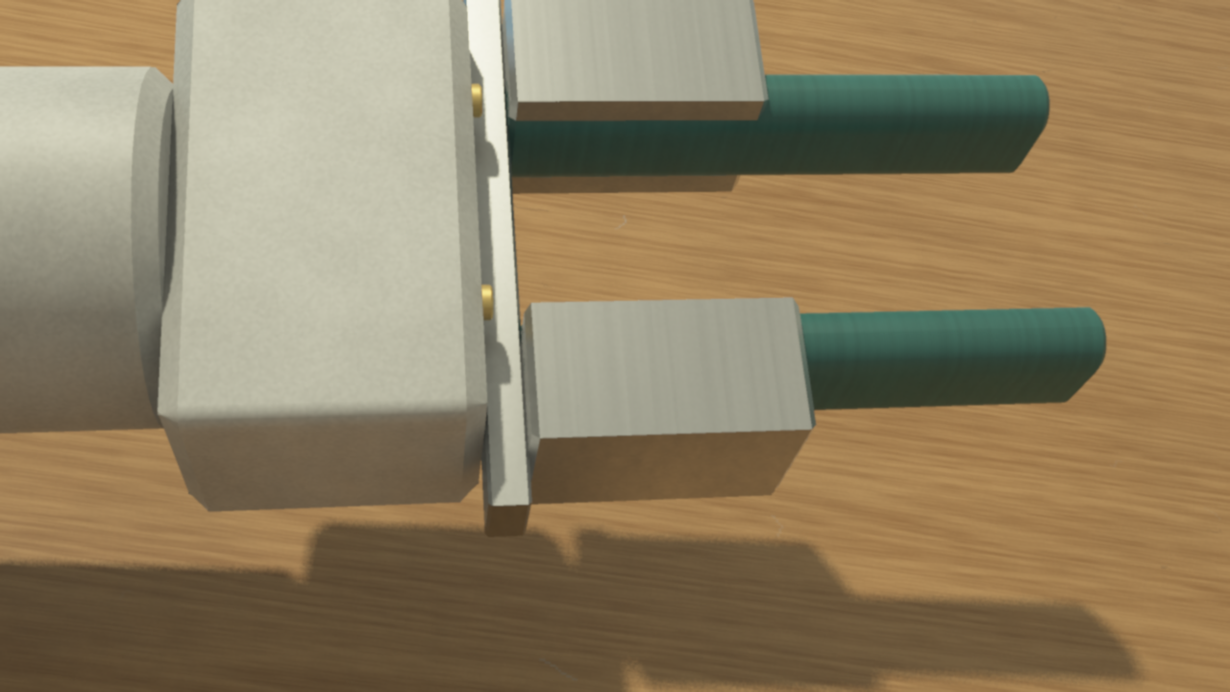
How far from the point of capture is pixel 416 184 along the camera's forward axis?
218 millimetres

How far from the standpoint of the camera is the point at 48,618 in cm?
26.9

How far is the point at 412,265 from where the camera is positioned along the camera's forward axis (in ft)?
0.696

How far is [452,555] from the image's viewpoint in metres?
0.297

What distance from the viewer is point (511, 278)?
0.226 meters

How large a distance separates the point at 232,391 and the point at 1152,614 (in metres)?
0.203

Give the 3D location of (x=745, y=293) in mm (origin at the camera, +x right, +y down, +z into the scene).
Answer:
(32, -13, 381)

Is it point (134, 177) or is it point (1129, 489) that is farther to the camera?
point (1129, 489)

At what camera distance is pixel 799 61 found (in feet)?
1.592

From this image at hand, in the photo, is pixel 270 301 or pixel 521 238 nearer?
pixel 270 301

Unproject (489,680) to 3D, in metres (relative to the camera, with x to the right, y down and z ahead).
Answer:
(-0.022, 0.060, 0.274)

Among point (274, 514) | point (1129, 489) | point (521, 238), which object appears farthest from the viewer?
point (521, 238)

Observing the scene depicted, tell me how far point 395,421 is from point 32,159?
5.9cm

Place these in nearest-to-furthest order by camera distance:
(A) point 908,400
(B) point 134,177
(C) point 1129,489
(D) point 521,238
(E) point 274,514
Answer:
(B) point 134,177 → (A) point 908,400 → (E) point 274,514 → (C) point 1129,489 → (D) point 521,238

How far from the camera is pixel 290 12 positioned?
0.228 metres

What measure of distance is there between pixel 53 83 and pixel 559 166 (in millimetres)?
78

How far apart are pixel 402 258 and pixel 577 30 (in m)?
0.051

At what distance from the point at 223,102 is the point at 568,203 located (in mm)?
185

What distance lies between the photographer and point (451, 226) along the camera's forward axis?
21.5cm

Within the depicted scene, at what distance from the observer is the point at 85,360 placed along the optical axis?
0.679 feet

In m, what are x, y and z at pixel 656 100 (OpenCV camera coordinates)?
(0.006, -0.038, 0.234)

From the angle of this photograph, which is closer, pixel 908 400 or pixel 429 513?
pixel 908 400

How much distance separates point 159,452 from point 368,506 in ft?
0.142
